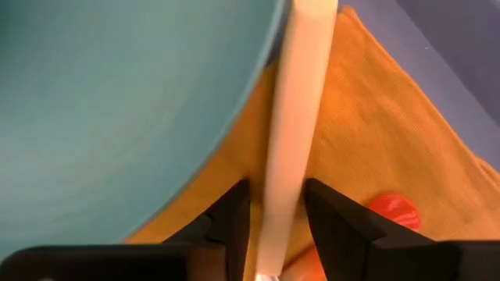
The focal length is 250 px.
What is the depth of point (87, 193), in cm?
11.0
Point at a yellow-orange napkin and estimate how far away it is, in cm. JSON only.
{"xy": [375, 148], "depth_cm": 10.4}
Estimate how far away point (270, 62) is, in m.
0.104
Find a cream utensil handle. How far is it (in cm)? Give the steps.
Location: (301, 94)
Edges: (270, 135), (311, 143)
Span in pixels = √((311 − 270)² + (143 − 135)²) = 42 px
Actual span ≈ 1.6 cm
Depth = focal length × actual span ÷ span in pixels = 250 × 1.6 ÷ 42 = 9.5 cm
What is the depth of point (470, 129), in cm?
10.9
